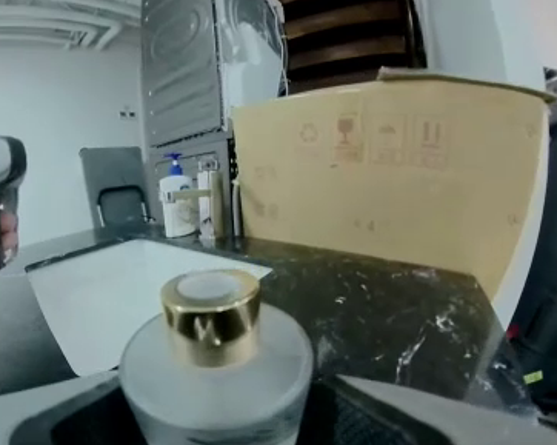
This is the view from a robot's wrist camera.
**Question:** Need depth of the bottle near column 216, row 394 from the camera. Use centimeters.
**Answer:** Roughly 4.6 centimeters from the viewpoint.

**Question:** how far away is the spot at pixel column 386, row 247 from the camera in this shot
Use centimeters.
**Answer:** Approximately 38.5 centimeters.

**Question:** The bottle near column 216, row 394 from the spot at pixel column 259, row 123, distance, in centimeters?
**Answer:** Roughly 45.2 centimeters.

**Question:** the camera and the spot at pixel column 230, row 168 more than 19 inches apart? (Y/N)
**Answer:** Y

